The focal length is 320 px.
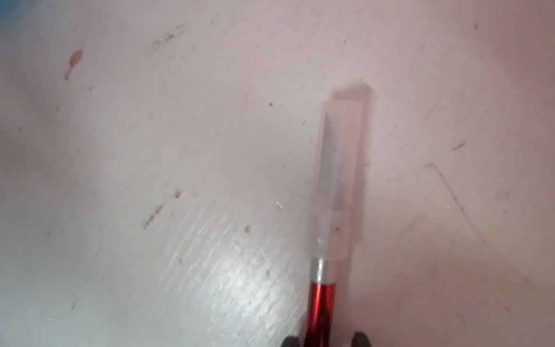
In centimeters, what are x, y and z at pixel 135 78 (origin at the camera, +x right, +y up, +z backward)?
(-4.5, 2.9, -11.2)

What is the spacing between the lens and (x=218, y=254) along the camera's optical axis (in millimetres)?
107

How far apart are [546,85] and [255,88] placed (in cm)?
8.3

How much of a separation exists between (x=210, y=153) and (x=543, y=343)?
11.1 centimetres

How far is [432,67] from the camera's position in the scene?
0.09m

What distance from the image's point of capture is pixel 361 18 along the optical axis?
9.1 centimetres

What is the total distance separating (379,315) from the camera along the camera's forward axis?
3.67 inches

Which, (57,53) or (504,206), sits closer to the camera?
(504,206)

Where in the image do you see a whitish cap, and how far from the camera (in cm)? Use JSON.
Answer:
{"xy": [338, 181], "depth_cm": 9.5}

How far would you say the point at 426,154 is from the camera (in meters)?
0.09

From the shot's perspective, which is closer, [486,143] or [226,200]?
[486,143]

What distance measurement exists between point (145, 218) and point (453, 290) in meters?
0.10

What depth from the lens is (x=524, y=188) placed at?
0.263 ft

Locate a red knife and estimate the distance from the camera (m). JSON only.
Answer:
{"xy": [323, 296], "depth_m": 0.094}

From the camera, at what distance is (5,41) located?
12.7cm

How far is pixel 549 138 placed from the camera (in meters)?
0.08

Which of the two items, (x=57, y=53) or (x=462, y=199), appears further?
(x=57, y=53)

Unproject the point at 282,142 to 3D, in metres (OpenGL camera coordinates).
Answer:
(0.002, 0.009, -0.099)

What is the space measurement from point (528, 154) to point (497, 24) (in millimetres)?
35
